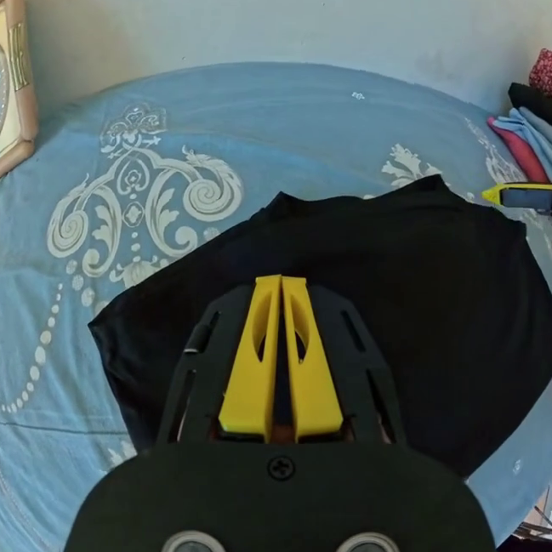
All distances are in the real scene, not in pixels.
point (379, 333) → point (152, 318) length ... 0.222 m
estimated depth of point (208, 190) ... 0.270 m
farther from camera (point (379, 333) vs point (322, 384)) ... point (379, 333)
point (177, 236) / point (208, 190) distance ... 0.069 m
